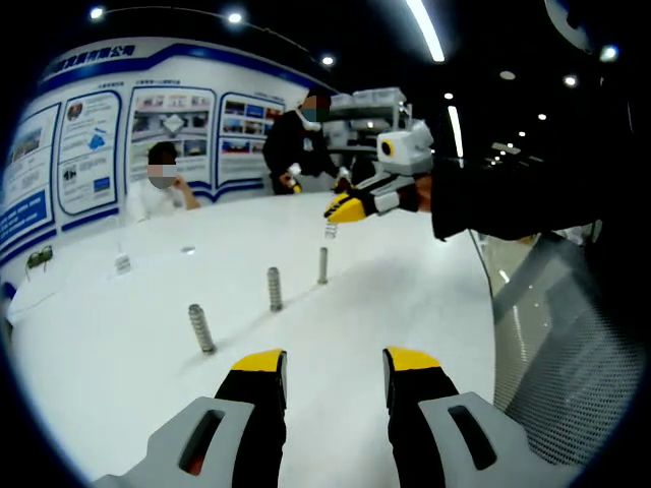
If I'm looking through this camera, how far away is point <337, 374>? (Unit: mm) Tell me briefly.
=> Relative to the camera, point <337, 374> sits at a depth of 177 mm.
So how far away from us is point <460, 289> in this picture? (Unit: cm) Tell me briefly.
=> Point <460, 289> sits 33.4 cm from the camera.
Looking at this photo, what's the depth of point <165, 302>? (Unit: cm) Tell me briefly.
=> Relative to the camera, point <165, 302> sits at a depth of 24.0 cm.
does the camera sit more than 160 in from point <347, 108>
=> Nope.
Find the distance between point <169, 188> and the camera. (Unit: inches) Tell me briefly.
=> In this image, the depth of point <169, 188> is roughly 38.8 in.
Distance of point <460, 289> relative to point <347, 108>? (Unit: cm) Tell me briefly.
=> The distance of point <347, 108> from point <460, 289> is about 277.3 cm.
